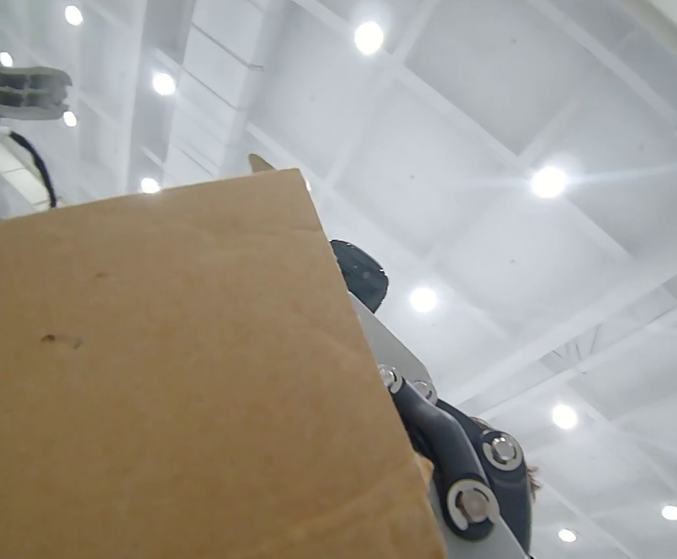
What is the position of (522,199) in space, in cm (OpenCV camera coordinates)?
(261.9, -114.5, 438.7)

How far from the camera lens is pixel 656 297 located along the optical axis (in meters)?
3.81

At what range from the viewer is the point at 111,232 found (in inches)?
2.75

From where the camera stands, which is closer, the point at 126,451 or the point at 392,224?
the point at 126,451

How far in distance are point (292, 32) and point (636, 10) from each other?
167.18 inches

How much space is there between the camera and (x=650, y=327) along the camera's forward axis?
12.699ft

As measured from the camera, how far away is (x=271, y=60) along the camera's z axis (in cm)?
498.4

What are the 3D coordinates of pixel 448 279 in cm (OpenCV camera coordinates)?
(189.6, -0.5, 539.7)

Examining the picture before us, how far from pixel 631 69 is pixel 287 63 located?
4.49m

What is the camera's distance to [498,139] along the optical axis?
4.32 m

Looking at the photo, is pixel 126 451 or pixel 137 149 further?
pixel 137 149

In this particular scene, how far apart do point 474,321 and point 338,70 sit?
4.55m

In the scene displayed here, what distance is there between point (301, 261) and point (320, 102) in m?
5.67

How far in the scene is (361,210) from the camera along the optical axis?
5605 mm

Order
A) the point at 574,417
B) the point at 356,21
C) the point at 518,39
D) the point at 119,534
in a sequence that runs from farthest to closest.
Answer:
1. the point at 574,417
2. the point at 356,21
3. the point at 518,39
4. the point at 119,534

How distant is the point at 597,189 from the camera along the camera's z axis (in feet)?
12.69

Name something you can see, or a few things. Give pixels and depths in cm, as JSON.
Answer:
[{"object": "plain brown carton", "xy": [139, 400], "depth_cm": 4.9}]

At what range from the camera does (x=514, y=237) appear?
4634 mm
